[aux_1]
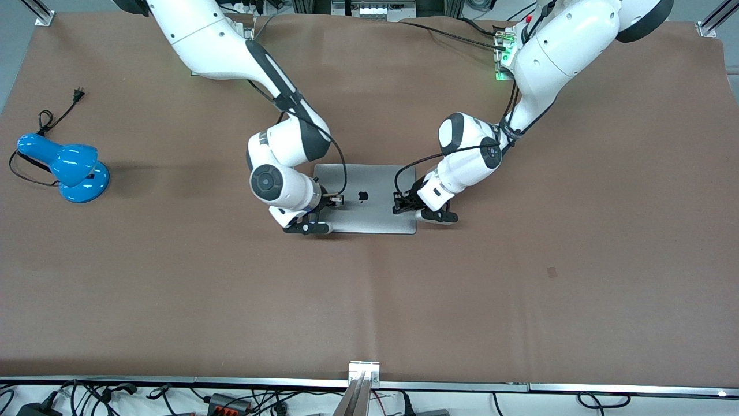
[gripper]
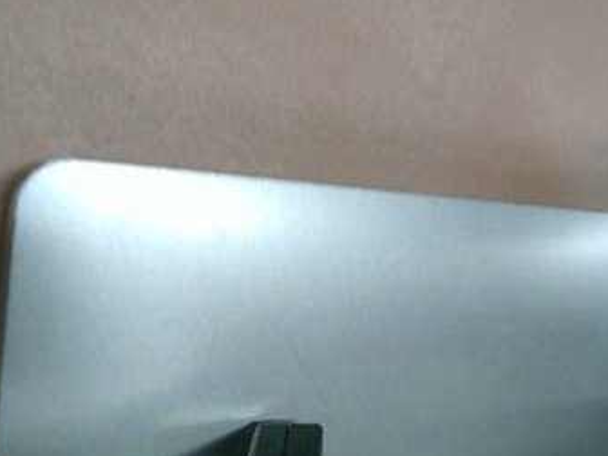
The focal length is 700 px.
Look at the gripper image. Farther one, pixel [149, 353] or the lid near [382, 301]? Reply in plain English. When pixel [149, 353] and the lid near [382, 301] are compared by camera distance, the farther is the lid near [382, 301].
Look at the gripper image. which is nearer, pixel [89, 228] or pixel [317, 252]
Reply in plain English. Comparing pixel [89, 228] with pixel [317, 252], the nearer to the camera is pixel [89, 228].
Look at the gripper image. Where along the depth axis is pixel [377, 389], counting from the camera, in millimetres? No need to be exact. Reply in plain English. Pixel [377, 389] has a depth from the camera of 179 mm.
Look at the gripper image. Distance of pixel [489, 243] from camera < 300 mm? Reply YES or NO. YES
